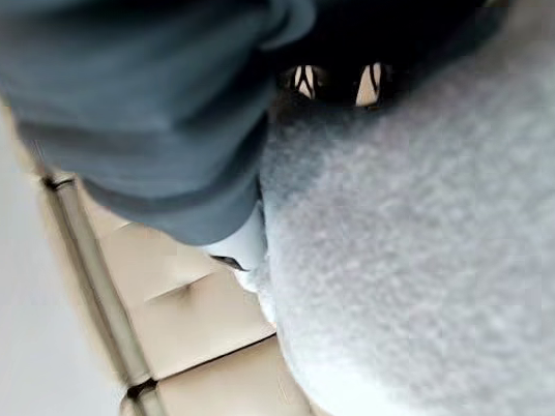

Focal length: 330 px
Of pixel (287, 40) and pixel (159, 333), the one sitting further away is pixel (159, 333).
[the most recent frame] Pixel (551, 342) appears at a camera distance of 7.9 centimeters.
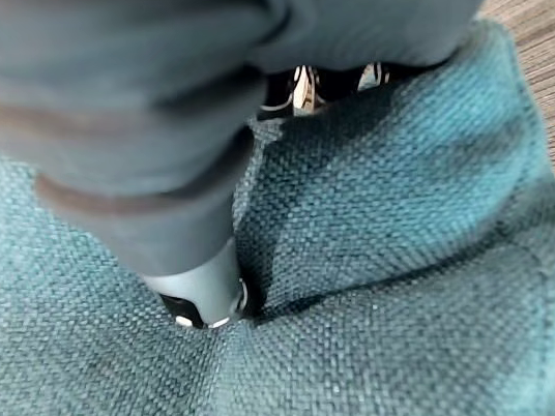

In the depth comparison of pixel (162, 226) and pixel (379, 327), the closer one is pixel (162, 226).
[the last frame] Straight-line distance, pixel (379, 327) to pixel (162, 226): 6.0 centimeters.
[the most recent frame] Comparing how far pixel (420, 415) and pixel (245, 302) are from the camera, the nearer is pixel (420, 415).
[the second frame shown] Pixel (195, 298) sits 8.5 centimeters from the camera.
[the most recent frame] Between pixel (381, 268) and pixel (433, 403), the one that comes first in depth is pixel (433, 403).
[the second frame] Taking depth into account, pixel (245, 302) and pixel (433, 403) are 5.5 centimeters apart.
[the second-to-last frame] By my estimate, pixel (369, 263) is 9.7 centimeters from the camera.
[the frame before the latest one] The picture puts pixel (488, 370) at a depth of 8.4 centimeters.
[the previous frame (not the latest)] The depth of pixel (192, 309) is 78.7 centimeters.
